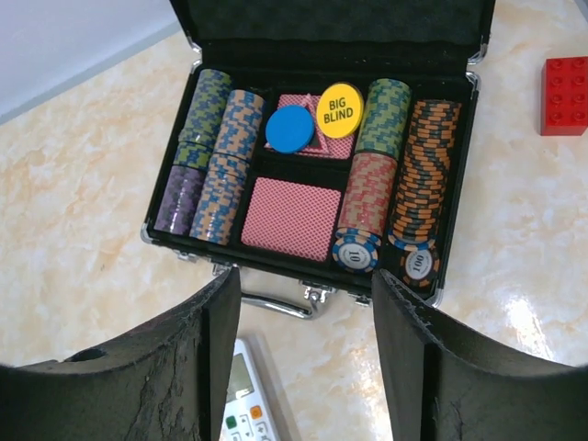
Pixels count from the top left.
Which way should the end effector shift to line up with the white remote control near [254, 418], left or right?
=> Left
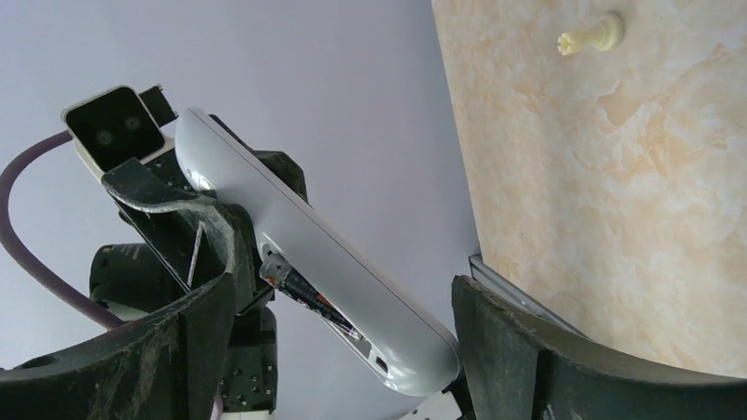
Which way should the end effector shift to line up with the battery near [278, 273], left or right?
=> Left
